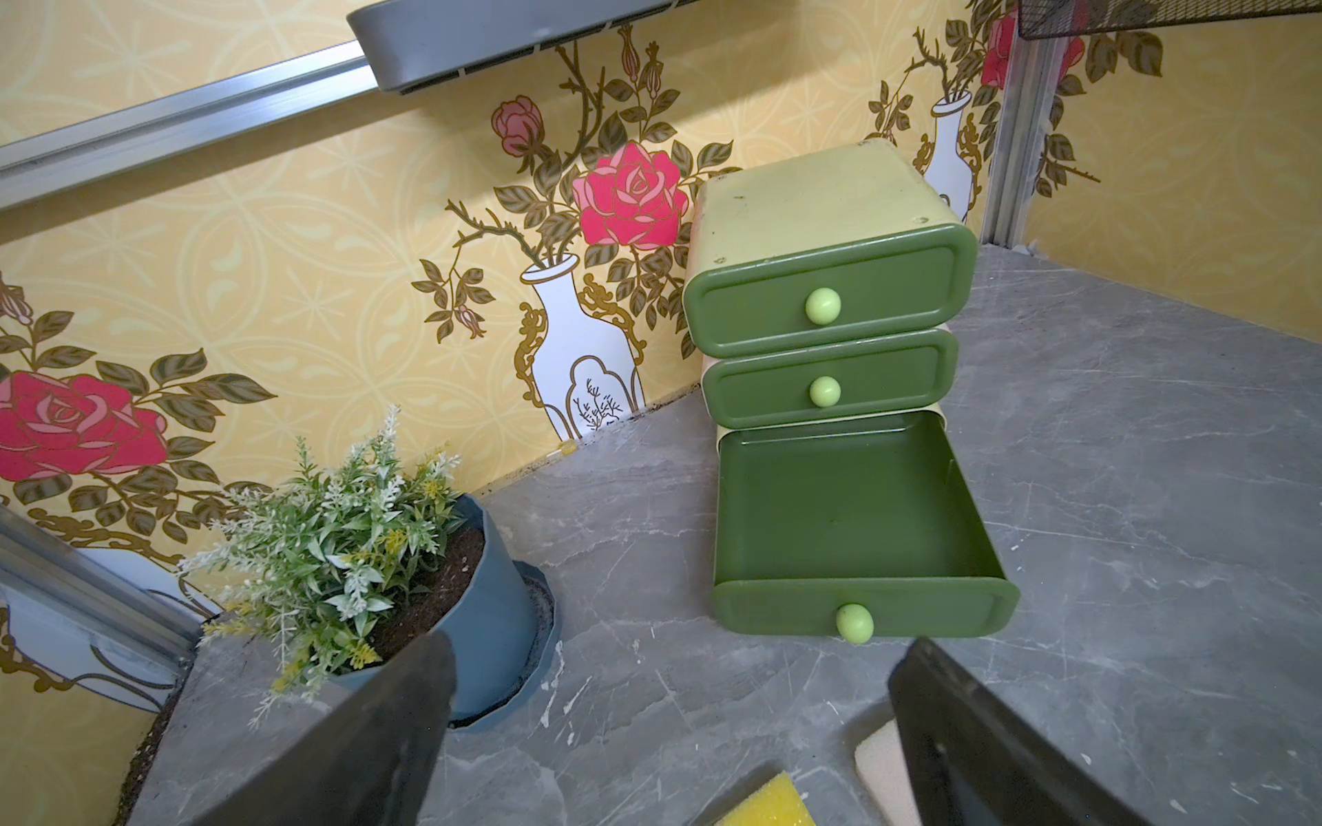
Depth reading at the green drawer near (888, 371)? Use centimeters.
34.4
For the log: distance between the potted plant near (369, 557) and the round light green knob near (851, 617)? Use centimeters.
30.6
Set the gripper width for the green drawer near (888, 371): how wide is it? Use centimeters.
5.6
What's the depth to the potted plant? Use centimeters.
28.0
